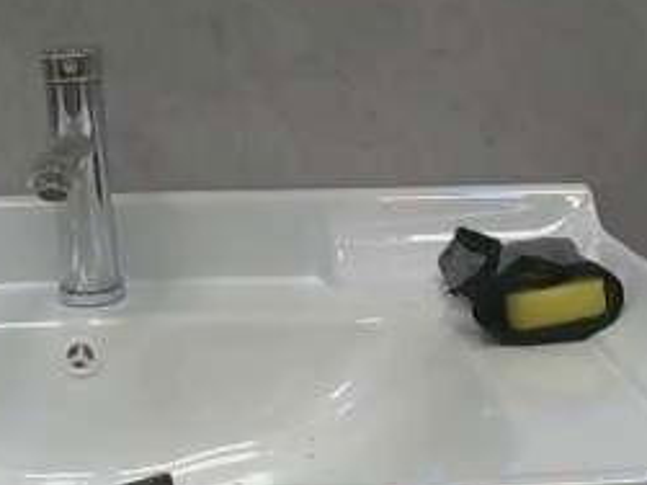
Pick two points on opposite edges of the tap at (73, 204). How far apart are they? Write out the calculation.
True span ≈ 18.9 cm
Edges: (56, 51), (84, 304)
Span in the image = √((84 - 56)² + (304 - 51)²) = 255 px
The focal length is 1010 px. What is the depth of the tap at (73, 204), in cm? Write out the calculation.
Depth = focal length · true span / span in the image = 1010 · 18.9 / 255 = 74.9 cm
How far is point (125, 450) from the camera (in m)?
0.716
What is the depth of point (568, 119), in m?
0.844
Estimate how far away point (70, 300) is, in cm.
76.0
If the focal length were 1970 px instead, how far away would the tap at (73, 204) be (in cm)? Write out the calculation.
Depth = focal length · true span / span in the image = 1970 · 18.9 / 255 = 146.0 cm
